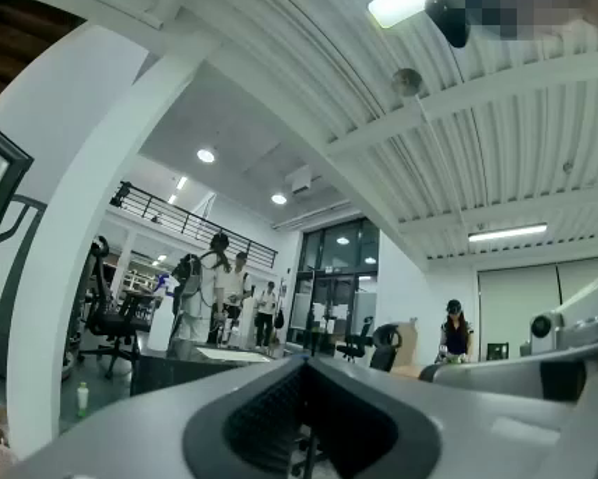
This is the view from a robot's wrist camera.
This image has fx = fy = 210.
Q1. I'm trying to tell which is farther from the camera, the point at (384, 204) or the point at (470, 175). Use a full sentence.
A1. Of the point at (384, 204) and the point at (470, 175), the one with the larger depth is the point at (384, 204).

Q2. Measure the straight-line distance from the point at (341, 218) to the point at (362, 340). Use a full sentence.
A2. The direct distance between the point at (341, 218) and the point at (362, 340) works out to 11.5 feet.

Q3. Measure the point at (384, 204) to the point at (151, 158), straight line. Use a full sentence.
A3. The distance of the point at (384, 204) from the point at (151, 158) is about 21.1 feet.

Q4. How far is the point at (299, 137) away from the point at (470, 175)? Use a full sentence.
A4. A straight line from the point at (299, 137) to the point at (470, 175) would be 6.0 feet long.

Q5. quick check: the point at (151, 158) or the point at (362, 340) closer to cam? Use a full sentence.
A5. The point at (151, 158) and the point at (362, 340) differ in depth, and the closer of them is the point at (362, 340).

